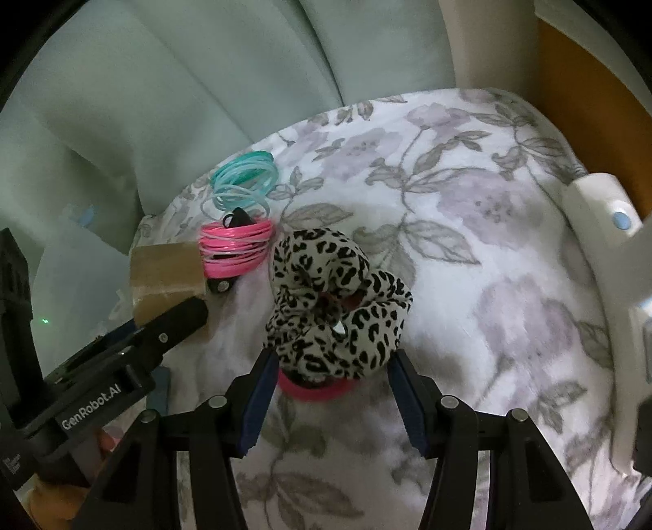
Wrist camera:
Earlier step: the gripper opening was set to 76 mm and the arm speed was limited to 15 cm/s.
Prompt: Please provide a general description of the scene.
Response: A black gripper reaches over white fabric printed with grey flowers and leaves. A leopard-print scrunchie lies near the centre, with coiled pink and teal bands and a brown item beside it. Pale green material fills the upper left, and a white device is partly visible on the right.

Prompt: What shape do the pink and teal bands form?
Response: Coiled rings

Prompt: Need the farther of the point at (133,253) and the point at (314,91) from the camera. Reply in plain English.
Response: Between the point at (133,253) and the point at (314,91), the object deeper in the scene is the point at (314,91).

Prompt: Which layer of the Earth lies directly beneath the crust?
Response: The mantle

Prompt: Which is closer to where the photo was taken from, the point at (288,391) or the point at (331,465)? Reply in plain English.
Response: Checking the point at (288,391) against the point at (331,465), the one with less depth is the point at (331,465).

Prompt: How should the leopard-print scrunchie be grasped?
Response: Close the jaws gently around its soft, gathered fabric, taking care not to catch the items next to it.

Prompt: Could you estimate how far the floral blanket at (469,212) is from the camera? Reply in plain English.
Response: The camera is separated from the floral blanket at (469,212) by 5.3in.

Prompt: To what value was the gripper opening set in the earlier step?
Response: The gripper opening was set to 76 mm.

